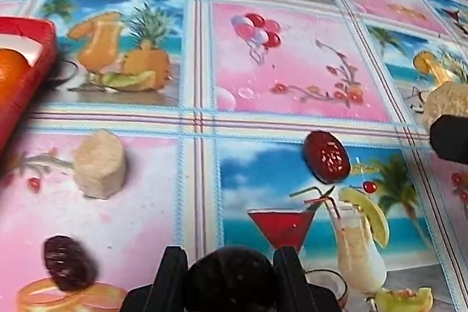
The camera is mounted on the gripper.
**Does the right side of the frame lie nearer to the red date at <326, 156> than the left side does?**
yes

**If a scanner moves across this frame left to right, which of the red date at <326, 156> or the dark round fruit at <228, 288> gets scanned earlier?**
the dark round fruit

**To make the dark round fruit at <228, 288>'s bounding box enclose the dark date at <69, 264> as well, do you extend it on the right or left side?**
left

